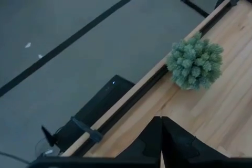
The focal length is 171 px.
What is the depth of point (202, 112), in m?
0.50
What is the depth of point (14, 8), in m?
1.69
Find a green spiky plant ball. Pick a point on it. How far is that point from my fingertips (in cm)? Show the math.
Where the fingertips would meet: at (163, 125), depth ~ 11.0 cm
Green spiky plant ball: at (195, 63), depth ~ 41.7 cm
Ahead = object depth - fingertip depth = 41.7 - 11.0 = 30.7 cm
Right of the fingertips ~ 10.6 cm
Down from the fingertips ~ -10.0 cm
Straight-line distance = sqrt(ahead**2 + right**2 + down**2) = sqrt(30.7**2 + 10.6**2 + (-10.0)**2) = 34.0 cm
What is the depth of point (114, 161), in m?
0.04
